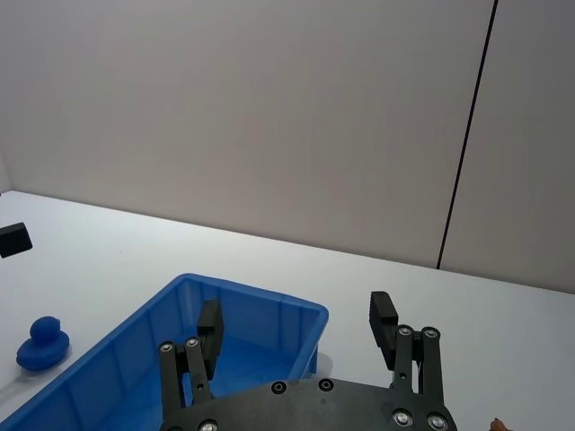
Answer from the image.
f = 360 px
Looking at the duck at (41, 343), how wide is it? Reply in plain English. Answer: Measured across, the duck at (41, 343) comes to 4 centimeters.
Depth estimate for the box at (136, 351), please. Reply in plain English. Answer: The box at (136, 351) appears at a camera distance of 34 centimeters.
